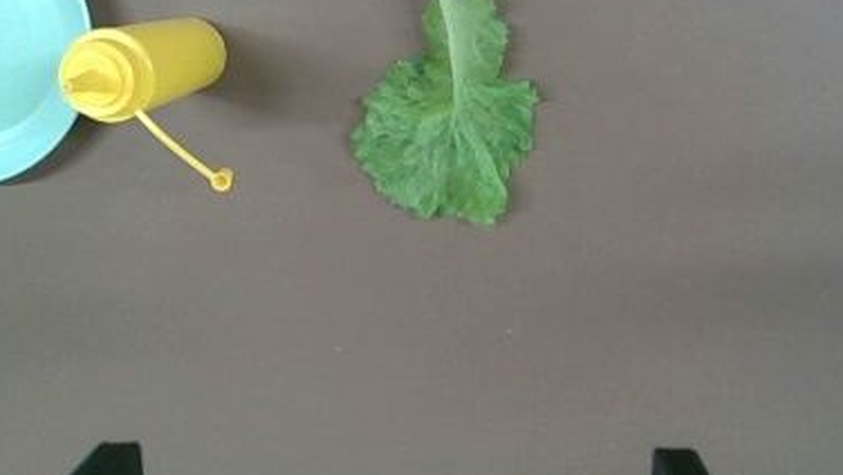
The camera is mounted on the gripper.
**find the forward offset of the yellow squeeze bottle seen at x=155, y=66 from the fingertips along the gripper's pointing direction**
29.6 cm

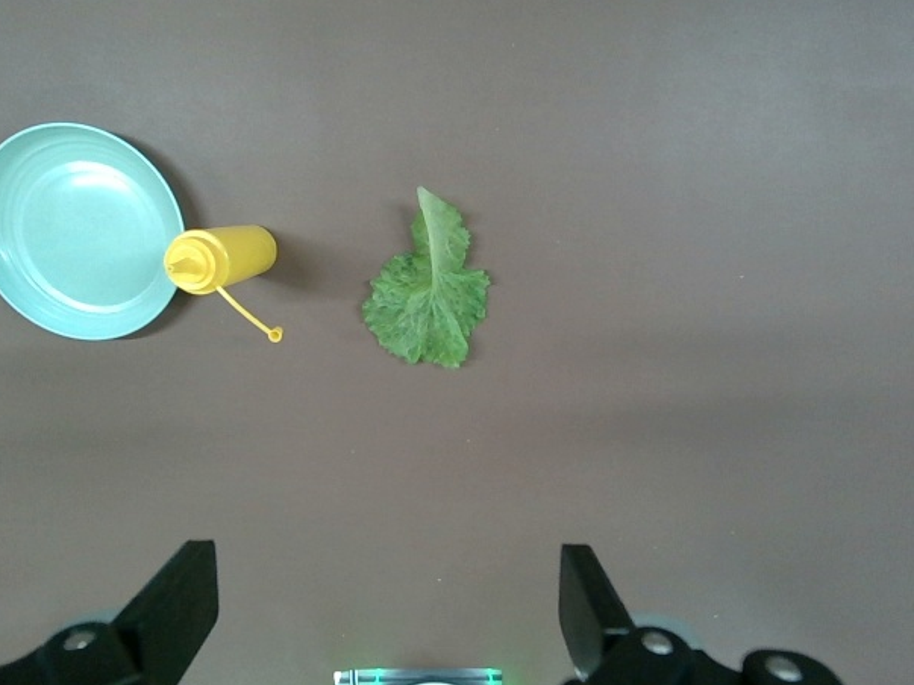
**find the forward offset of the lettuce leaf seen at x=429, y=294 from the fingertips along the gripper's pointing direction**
40.4 cm

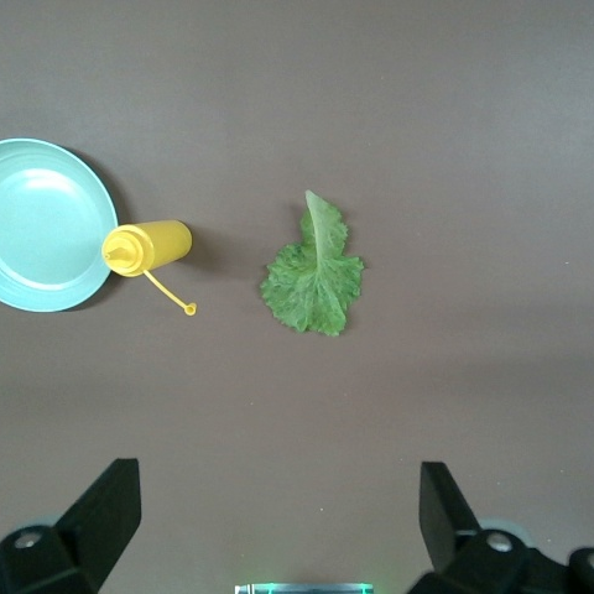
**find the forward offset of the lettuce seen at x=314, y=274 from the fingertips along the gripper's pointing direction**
40.9 cm

